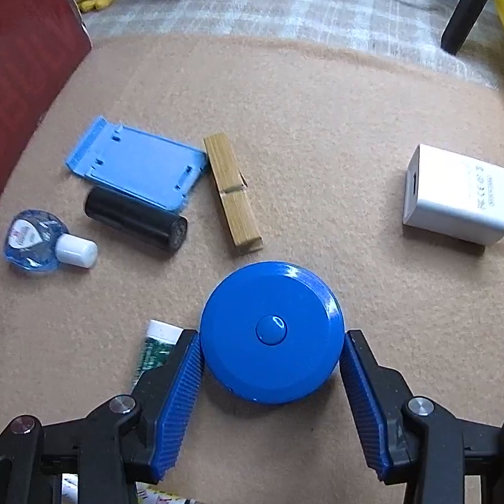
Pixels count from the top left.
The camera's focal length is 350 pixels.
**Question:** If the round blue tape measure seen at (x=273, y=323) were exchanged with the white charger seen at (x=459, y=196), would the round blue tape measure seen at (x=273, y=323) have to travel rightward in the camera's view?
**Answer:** yes

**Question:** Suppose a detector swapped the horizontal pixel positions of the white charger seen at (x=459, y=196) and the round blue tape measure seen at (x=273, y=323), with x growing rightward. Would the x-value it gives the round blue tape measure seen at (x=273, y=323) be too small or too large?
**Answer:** too large

